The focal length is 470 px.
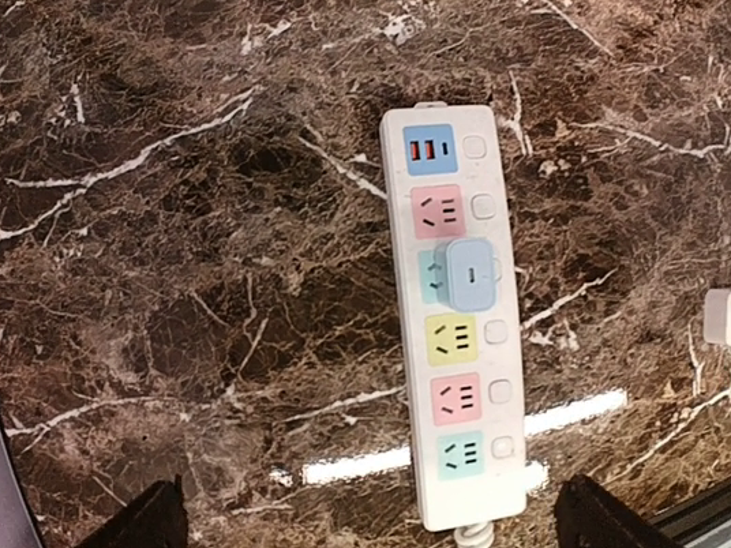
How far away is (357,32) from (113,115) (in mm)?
203

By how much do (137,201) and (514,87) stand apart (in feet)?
1.00

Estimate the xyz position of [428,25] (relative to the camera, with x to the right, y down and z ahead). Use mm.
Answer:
(50, -196, 332)

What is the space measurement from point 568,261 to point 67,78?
43.7cm

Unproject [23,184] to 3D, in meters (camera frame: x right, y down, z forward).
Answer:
(-0.286, -0.073, 0.315)

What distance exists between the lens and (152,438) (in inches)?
12.71

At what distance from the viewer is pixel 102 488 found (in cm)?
32.0

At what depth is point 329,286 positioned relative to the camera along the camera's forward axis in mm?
329

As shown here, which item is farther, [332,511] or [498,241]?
[332,511]

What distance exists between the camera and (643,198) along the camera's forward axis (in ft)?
1.12

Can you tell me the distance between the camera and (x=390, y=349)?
332mm

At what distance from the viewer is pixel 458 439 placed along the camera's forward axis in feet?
1.00

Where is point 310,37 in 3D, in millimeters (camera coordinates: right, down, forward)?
(-43, -181, 327)

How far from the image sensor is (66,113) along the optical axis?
0.32m

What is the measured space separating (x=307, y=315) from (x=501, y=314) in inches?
5.27

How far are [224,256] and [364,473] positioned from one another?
0.626 feet

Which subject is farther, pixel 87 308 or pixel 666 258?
pixel 666 258

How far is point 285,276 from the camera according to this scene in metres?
0.33

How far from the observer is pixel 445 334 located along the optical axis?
30.3 cm

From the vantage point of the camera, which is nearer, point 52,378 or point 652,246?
point 52,378

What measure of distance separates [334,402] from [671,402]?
295 mm
